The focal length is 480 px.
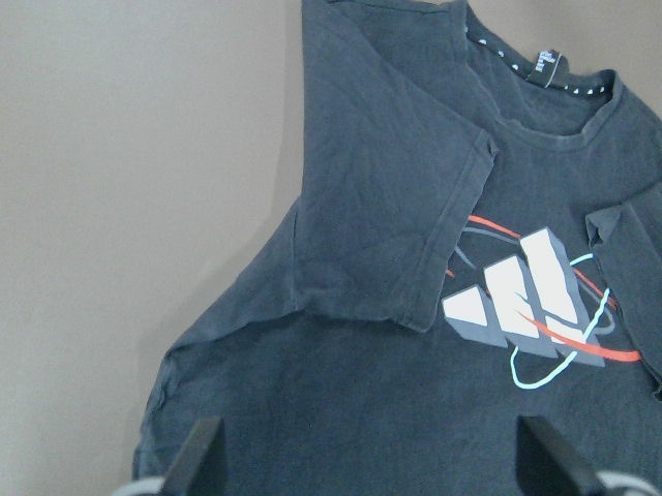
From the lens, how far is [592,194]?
483mm

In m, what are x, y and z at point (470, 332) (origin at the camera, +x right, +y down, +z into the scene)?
(0.107, 0.063, 0.371)

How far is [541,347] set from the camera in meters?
0.394

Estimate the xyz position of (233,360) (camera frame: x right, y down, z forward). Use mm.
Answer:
(-60, 67, 296)

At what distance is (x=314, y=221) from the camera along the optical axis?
1.103 ft

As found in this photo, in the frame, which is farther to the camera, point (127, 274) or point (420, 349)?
point (420, 349)

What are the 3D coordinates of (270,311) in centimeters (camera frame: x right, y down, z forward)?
(-3.9, 3.9, 30.5)

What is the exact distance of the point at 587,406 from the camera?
0.391 m

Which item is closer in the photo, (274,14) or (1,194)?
(1,194)

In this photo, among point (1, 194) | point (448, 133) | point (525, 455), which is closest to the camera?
point (525, 455)

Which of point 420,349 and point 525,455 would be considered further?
point 420,349

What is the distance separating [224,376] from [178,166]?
14.6cm

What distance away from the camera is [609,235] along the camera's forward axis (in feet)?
1.507

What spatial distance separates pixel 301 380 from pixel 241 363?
0.041 meters

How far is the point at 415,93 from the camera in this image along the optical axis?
0.430m

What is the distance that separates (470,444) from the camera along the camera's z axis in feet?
1.120

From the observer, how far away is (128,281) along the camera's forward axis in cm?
29.2

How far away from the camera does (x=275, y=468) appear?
287 mm

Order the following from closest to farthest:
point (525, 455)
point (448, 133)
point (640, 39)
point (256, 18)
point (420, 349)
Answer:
point (525, 455)
point (420, 349)
point (256, 18)
point (448, 133)
point (640, 39)

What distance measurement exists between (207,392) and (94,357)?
0.217 ft

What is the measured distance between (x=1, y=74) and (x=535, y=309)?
426mm

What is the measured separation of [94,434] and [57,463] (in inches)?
0.84

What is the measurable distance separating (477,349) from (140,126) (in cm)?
29.5
